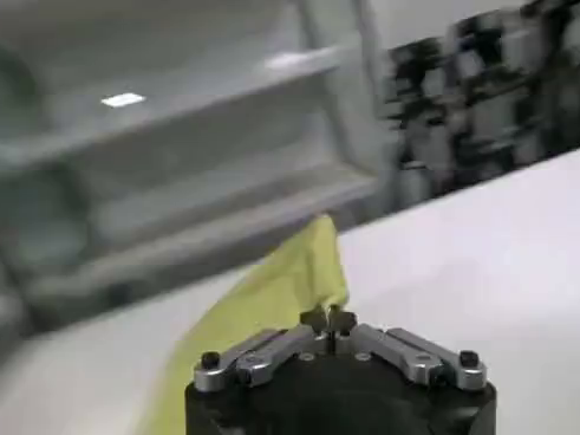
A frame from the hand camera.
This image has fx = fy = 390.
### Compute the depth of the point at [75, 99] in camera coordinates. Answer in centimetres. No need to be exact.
128 centimetres.

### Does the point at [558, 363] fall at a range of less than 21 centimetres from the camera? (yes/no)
No.

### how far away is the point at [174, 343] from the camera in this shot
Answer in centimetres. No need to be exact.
49 centimetres.

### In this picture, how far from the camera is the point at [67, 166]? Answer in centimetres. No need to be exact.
130 centimetres.

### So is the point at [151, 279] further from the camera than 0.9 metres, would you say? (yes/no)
Yes.

